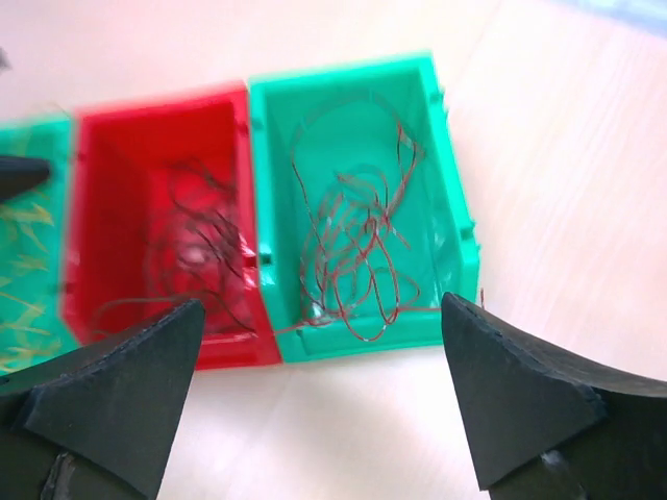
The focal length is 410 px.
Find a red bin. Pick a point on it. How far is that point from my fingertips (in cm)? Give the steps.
Where the fingertips would meet: at (321, 306), depth ≈ 14.9 cm
Red bin: at (163, 223), depth ≈ 31.3 cm
Forward = object depth − fingertip depth = 31.3 − 14.9 = 16.4 cm
Right of the fingertips ≈ -12.6 cm
Down from the fingertips ≈ -4.2 cm
Distance = √(forward² + right² + down²) = √(16.4² + (-12.6)² + (-4.2)²) = 21.1 cm
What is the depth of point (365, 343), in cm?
24.8
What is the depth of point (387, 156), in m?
0.31
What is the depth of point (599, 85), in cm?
31.6
